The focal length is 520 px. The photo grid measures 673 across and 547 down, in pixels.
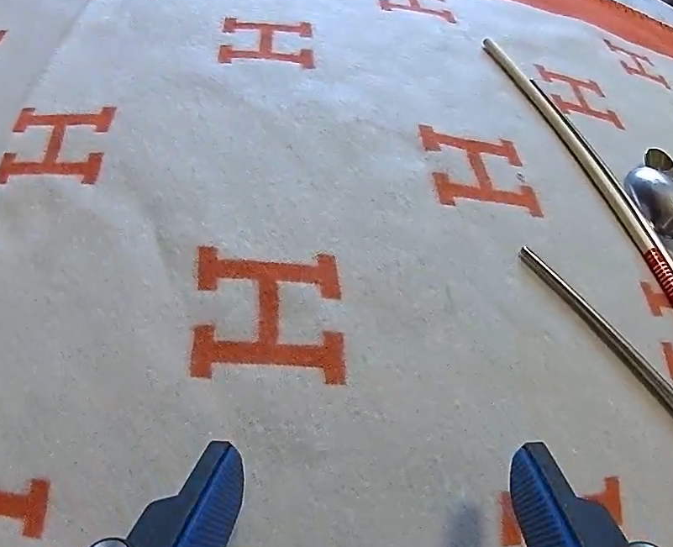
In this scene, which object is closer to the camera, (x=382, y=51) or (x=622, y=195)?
(x=622, y=195)

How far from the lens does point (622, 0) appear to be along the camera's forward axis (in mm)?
411

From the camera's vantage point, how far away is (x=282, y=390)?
0.145m

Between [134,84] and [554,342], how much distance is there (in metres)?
0.203

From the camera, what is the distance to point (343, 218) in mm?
183

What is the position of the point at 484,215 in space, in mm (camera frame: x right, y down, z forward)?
(57, -23, 196)

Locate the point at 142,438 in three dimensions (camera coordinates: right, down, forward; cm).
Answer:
(-5.4, 4.4, 13.1)

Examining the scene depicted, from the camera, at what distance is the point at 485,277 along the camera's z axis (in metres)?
0.179

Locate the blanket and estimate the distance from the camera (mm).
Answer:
[222, 190], 182 mm

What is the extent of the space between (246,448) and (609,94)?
0.942 feet

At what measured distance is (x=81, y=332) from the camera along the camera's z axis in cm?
14.5

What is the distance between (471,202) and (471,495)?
0.368ft

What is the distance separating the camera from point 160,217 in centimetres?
17.1

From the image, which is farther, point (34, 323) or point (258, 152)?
point (258, 152)

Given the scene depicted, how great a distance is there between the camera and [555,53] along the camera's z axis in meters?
0.287

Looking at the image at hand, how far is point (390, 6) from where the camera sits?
0.914 ft

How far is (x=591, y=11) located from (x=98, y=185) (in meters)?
0.387

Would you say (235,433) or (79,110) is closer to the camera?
(235,433)
